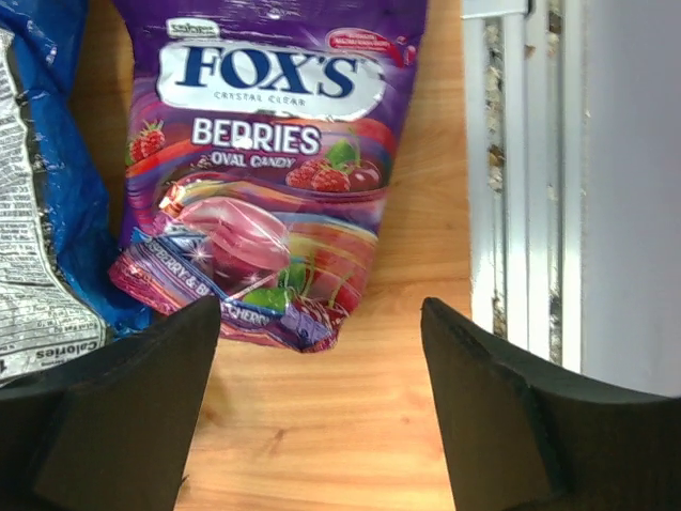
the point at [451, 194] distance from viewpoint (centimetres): 19.2
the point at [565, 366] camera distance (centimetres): 20.3
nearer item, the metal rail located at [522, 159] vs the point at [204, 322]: point at [204, 322]
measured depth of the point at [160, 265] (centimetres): 18.4
